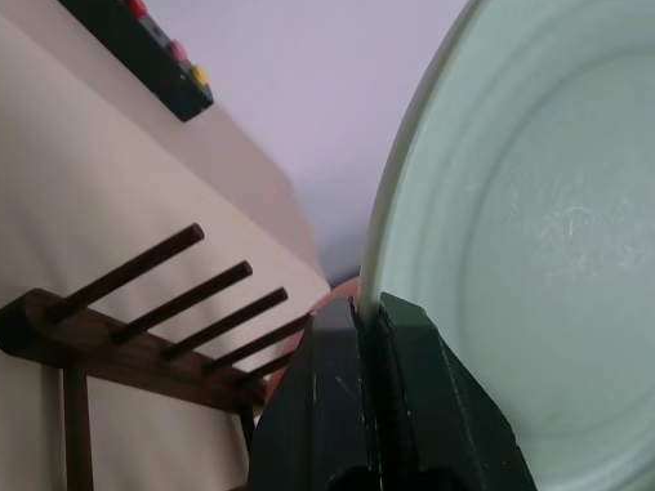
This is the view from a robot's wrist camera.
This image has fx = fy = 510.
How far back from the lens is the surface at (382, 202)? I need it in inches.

That's 3.7 in.

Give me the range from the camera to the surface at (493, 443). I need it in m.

0.064 m or so.

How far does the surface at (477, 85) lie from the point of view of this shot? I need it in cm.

Depth: 11.0 cm.

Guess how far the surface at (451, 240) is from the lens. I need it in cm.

Roughly 11.9 cm from the viewpoint.

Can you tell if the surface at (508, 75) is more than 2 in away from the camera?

Yes.

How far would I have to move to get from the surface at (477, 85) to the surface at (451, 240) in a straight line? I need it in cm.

Roughly 3.4 cm.

